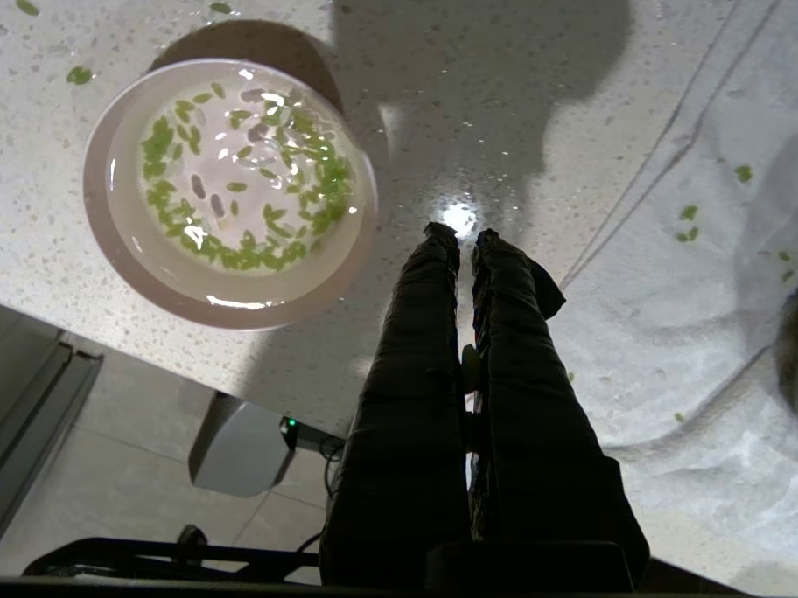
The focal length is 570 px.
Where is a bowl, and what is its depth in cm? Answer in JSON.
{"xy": [230, 182], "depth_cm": 27.8}
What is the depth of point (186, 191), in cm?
27.7
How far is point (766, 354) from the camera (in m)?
0.358
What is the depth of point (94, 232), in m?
0.263
